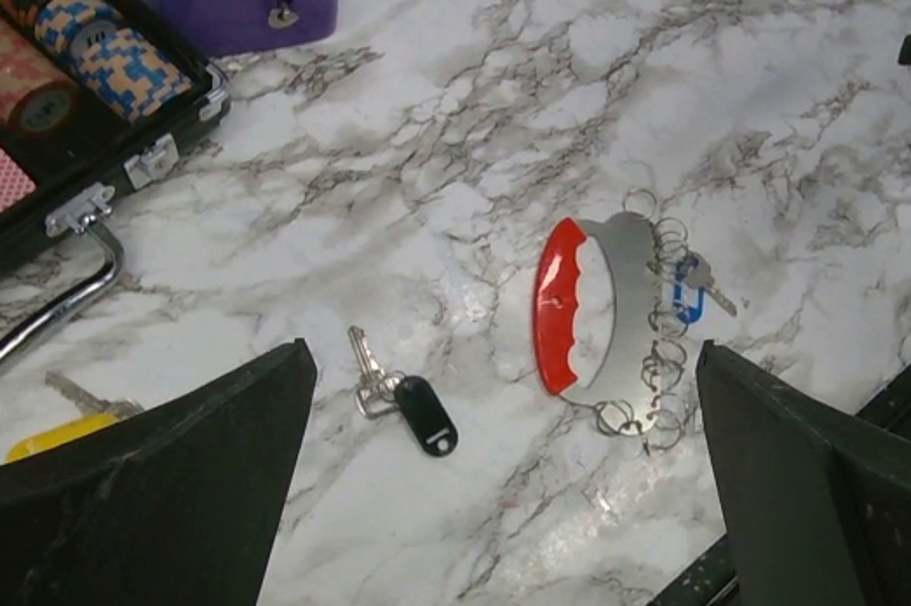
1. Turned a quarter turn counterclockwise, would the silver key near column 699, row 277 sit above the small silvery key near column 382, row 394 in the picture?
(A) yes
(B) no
(A) yes
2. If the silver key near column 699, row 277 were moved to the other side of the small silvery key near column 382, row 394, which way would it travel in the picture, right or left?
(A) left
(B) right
(A) left
